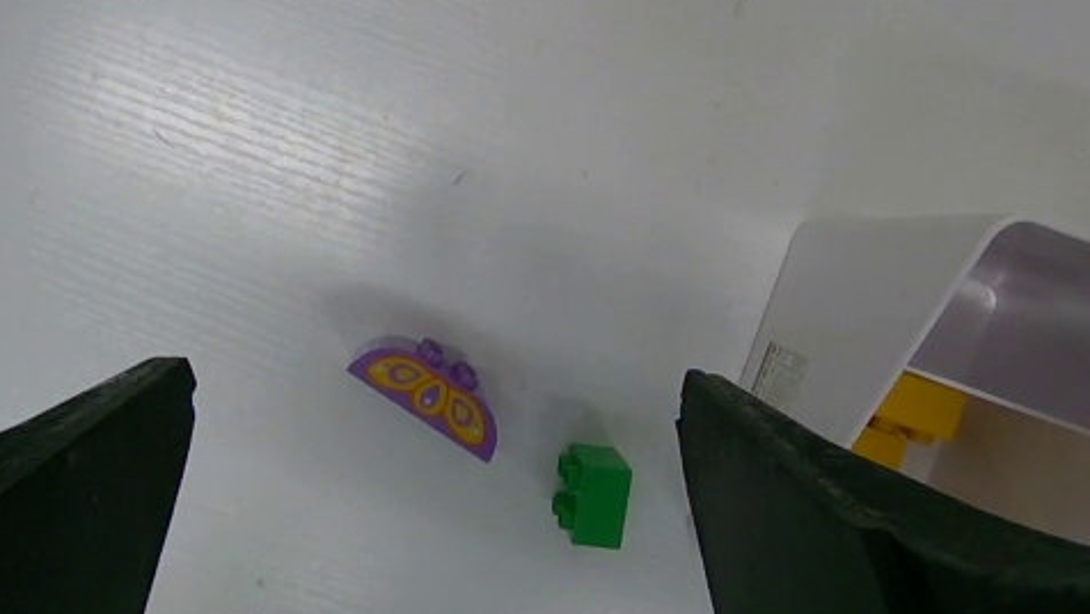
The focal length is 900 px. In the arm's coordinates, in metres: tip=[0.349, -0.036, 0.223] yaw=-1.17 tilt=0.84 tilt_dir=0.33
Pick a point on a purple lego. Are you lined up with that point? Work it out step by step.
Purple lego: at (408, 374)
Going straight down, the gripper lands at: (412, 303)
Error right in the image ≈ -0.002 m
Error up in the image ≈ -0.024 m
Image right, in the arm's axes = (cos(yaw), sin(yaw)) = (cos(-1.17), sin(-1.17)) = (0.390, -0.921)
Image up, in the arm's axes = (-sin(yaw), cos(yaw)) = (0.921, 0.390)
Move = error right × image right + error up × image up = -0.002 × (0.390, -0.921) + (-0.024) × (0.921, 0.390) = (-0.023, -0.008) m
Target = tip + move = (0.349, -0.036) + (-0.023, -0.008) = (0.326, -0.044) m
Distance to move = √((-0.023)² + (-0.008)²) = 0.024 m
Lined up (within 0.02 m)? 0.024 ≥ 0.02, so no
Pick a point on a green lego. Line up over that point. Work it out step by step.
Green lego: at (591, 500)
Going straight down, the gripper lands at: (412, 303)
Error right in the image ≈ 0.067 m
Error up in the image ≈ -0.072 m
Image right, in the arm's axes = (cos(yaw), sin(yaw)) = (cos(-1.17), sin(-1.17)) = (0.390, -0.921)
Image up, in the arm's axes = (-sin(yaw), cos(yaw)) = (0.921, 0.390)
Move = error right × image right + error up × image up = 0.067 × (0.390, -0.921) + (-0.072) × (0.921, 0.390) = (-0.040, -0.090) m
Target = tip + move = (0.349, -0.036) + (-0.040, -0.090) = (0.309, -0.126) m
Distance to move = √((-0.040)² + (-0.090)²) = 0.098 m
Lined up before moving (within 0.02 m)? 0.098 ≥ 0.02, so no
